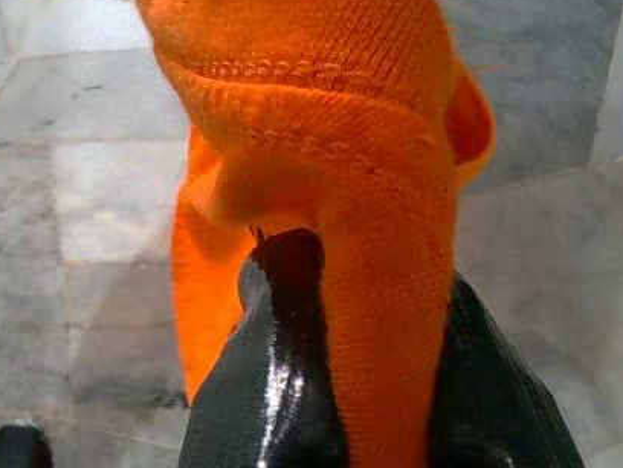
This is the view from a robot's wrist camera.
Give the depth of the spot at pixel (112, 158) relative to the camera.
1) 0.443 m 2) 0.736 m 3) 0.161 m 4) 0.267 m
2) 0.736 m
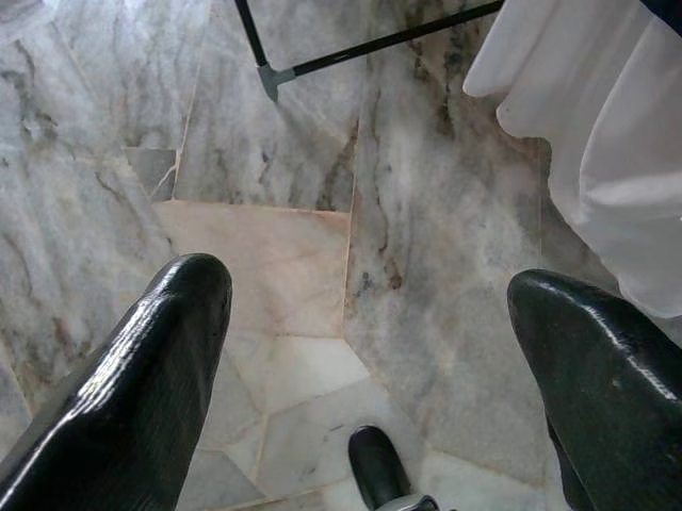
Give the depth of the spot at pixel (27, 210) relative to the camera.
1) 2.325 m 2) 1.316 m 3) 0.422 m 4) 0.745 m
4) 0.745 m
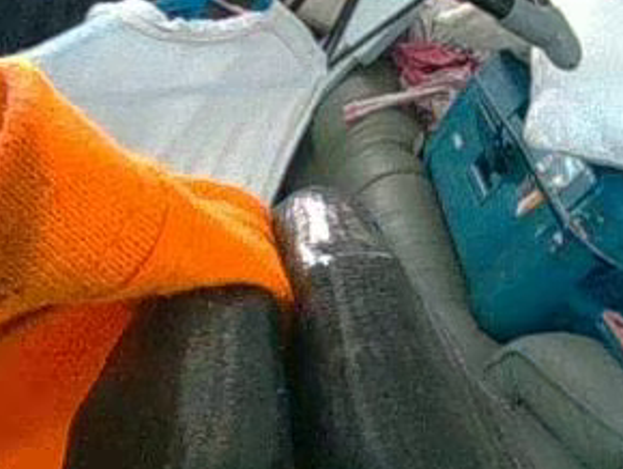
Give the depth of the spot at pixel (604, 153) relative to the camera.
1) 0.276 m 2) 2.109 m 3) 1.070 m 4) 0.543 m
3) 1.070 m
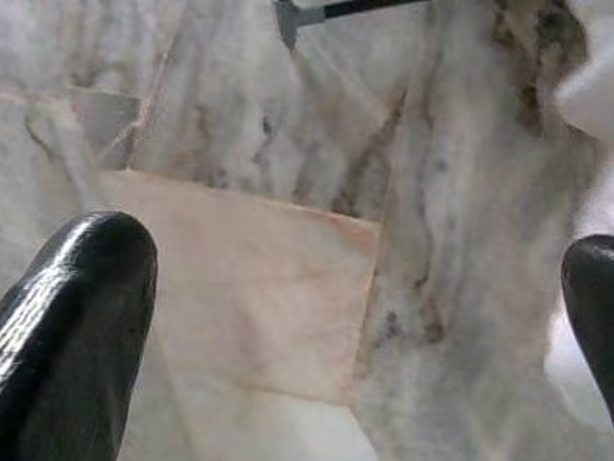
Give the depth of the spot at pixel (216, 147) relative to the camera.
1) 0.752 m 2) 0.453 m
1) 0.752 m
